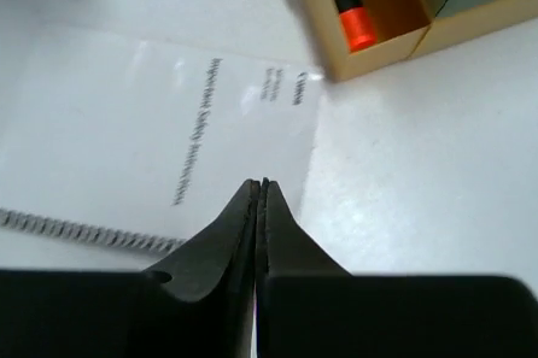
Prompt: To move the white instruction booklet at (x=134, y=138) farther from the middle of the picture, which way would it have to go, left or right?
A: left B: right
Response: A

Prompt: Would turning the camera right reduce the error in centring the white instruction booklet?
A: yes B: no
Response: B

